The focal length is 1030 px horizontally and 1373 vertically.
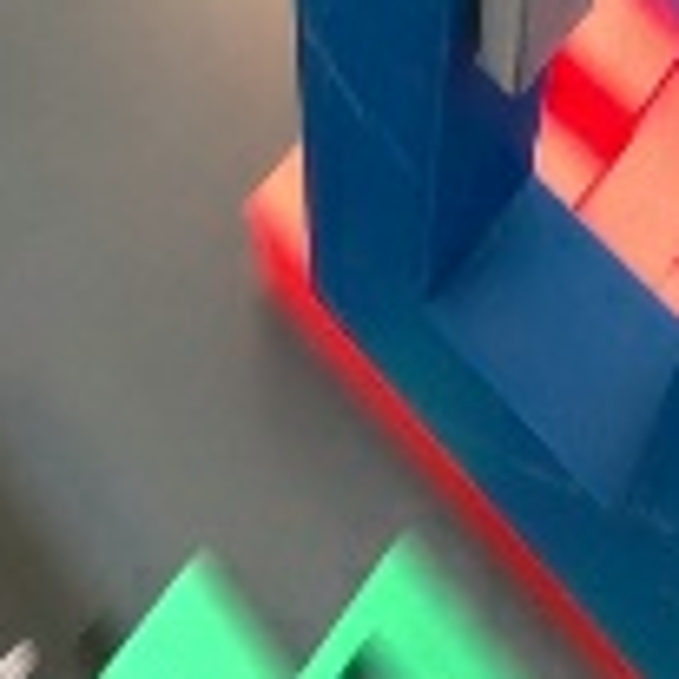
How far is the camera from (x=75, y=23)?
0.49 meters

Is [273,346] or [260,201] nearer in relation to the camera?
[260,201]

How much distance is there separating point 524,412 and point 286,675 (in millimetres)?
240

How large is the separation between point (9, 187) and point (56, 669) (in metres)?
0.16

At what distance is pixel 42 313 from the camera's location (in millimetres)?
444

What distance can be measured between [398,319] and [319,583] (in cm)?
22.0

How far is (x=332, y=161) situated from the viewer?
0.610ft

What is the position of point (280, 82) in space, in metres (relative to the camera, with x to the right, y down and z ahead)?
(-0.028, -0.091, 0.479)

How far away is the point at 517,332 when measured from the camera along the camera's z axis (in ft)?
0.60

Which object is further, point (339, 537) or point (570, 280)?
point (339, 537)

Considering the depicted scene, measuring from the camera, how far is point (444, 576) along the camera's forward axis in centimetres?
40.9

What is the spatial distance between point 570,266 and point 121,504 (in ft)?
0.90

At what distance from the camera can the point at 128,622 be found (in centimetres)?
40.6

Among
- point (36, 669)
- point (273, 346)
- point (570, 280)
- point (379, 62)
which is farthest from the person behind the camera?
point (273, 346)

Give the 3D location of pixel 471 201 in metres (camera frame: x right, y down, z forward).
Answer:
(0.023, -0.018, 0.175)

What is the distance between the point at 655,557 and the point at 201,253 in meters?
0.31

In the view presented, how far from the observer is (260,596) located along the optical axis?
1.338 feet

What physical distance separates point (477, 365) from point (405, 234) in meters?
0.02

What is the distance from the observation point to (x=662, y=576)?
176 mm

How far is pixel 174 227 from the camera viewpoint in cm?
45.6

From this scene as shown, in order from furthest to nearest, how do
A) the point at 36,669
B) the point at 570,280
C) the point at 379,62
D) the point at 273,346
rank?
the point at 273,346, the point at 36,669, the point at 570,280, the point at 379,62

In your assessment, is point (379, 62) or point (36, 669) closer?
point (379, 62)

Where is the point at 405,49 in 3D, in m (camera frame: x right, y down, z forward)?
(0.010, -0.032, 0.147)
